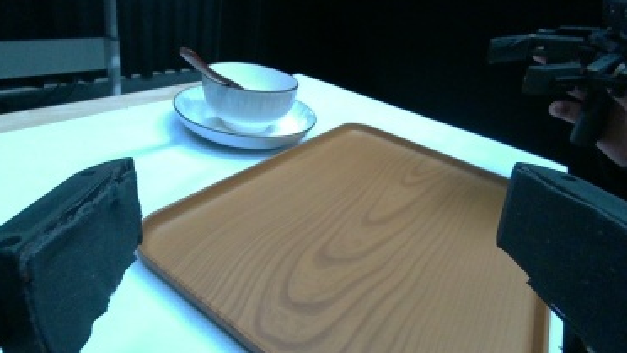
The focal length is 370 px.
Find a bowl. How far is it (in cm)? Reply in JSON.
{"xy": [248, 107], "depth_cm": 40.7}
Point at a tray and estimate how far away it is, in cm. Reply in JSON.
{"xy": [331, 252], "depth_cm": 28.8}
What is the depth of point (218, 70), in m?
0.466
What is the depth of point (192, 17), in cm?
249.8
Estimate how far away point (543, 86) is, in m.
0.318
